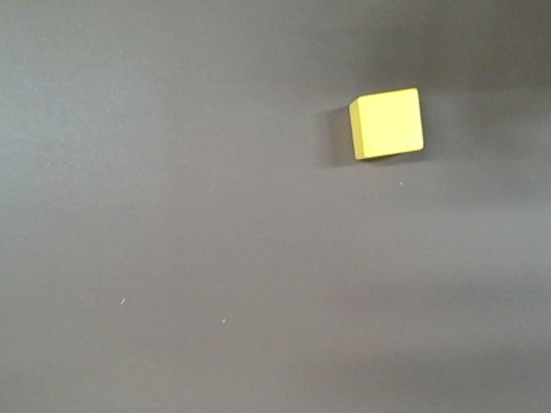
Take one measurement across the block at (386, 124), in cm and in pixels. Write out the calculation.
Real span ≈ 5.0 cm
Opposite edges: (382, 92), (390, 154)
Span in the image = √((390 - 382)² + (154 - 92)²) = 63 px
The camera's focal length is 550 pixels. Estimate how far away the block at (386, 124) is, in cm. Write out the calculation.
Depth = focal length · real span / span in the image = 550 · 5.0 / 63 = 43.7 cm
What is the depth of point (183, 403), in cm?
55.1
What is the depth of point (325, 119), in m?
0.502
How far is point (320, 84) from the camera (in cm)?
49.6
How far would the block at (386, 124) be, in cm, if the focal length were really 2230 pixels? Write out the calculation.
Depth = focal length · real span / span in the image = 2230 · 5.0 / 63 = 177.0 cm
